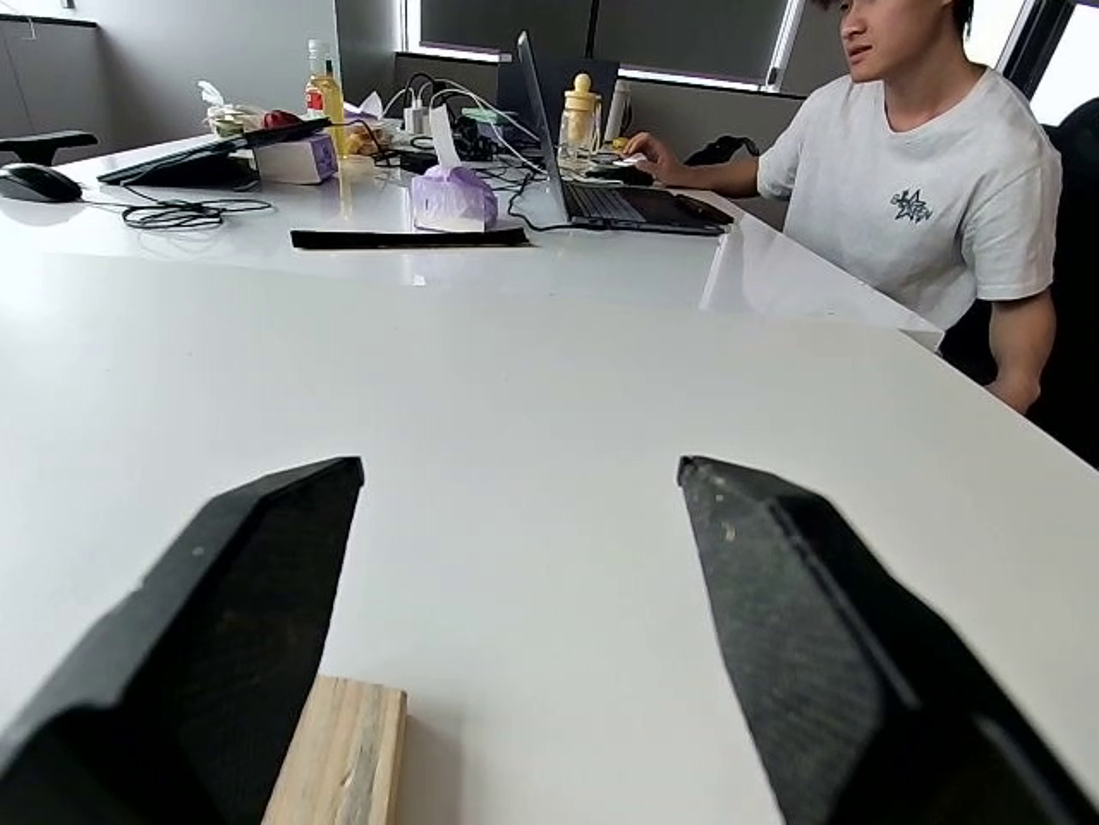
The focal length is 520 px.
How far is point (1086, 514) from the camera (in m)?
0.27
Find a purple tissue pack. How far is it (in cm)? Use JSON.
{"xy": [452, 198], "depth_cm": 63.3}
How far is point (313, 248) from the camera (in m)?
0.55
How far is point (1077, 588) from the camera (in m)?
0.22
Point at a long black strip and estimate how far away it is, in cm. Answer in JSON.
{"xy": [409, 238], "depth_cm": 59.6}
